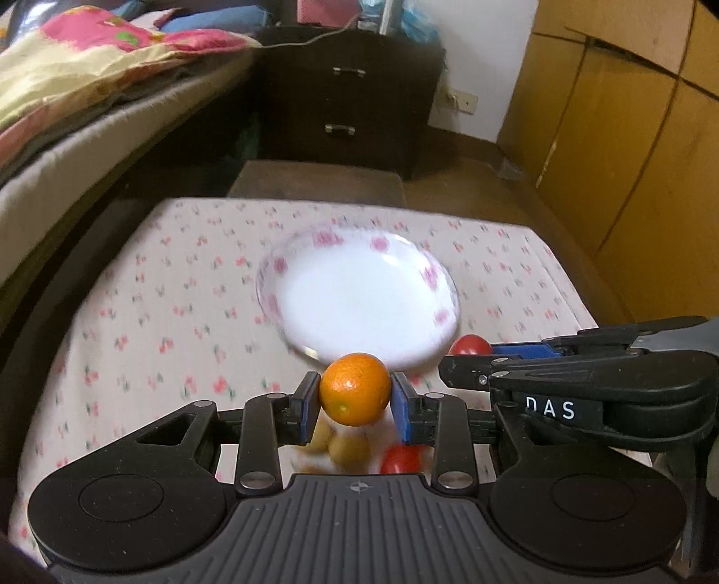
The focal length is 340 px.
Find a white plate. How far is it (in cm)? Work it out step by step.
Location: (340, 290)
Edges: (257, 286), (458, 307)
Apparent size = √((458 − 257)² + (307 − 286)²) = 202 px
Actual size ≈ 18.2 cm
Depth = focal length × actual size / apparent size = 340 × 18.2 / 202 = 30.6 cm
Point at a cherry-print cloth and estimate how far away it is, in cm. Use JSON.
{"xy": [173, 327], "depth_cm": 26.9}
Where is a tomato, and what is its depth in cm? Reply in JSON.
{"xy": [470, 343], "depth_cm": 18.7}
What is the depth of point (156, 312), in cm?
27.6
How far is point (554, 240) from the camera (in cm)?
97.1
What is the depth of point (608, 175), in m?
0.70
